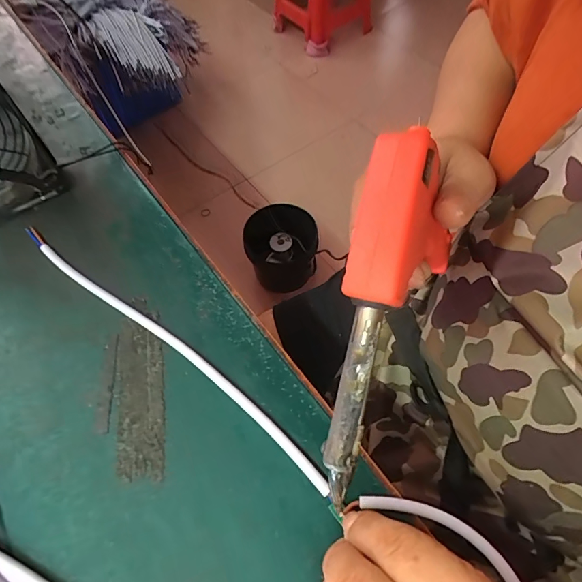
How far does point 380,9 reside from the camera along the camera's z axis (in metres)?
2.22

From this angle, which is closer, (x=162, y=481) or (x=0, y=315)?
(x=162, y=481)

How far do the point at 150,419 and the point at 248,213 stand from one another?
1224 millimetres

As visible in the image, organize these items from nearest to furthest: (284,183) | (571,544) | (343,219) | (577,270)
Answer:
(577,270)
(571,544)
(284,183)
(343,219)

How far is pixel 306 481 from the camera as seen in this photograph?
21.7 cm

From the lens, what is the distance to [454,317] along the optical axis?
295 mm

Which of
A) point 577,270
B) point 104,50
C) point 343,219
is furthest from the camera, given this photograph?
point 343,219

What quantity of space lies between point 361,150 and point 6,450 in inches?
60.31

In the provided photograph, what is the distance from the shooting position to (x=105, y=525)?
0.695ft

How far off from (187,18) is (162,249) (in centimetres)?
141.5

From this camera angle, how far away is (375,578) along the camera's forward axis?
0.15m

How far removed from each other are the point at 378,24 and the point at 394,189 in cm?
257.2

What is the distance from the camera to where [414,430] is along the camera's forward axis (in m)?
0.37

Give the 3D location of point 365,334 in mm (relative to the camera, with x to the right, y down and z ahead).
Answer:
(36, 21, 187)

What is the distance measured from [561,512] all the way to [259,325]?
0.742 ft

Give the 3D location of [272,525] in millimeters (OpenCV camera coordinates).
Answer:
(-10, 125, 209)

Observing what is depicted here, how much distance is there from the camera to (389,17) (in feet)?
7.61

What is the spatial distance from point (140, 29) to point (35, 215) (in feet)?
3.43

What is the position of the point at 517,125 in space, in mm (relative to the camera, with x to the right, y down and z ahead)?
(149, -108, 258)

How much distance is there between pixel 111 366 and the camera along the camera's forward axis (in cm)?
25.7

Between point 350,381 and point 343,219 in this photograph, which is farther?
point 343,219

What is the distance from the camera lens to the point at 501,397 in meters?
0.26

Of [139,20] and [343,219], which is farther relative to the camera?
[343,219]
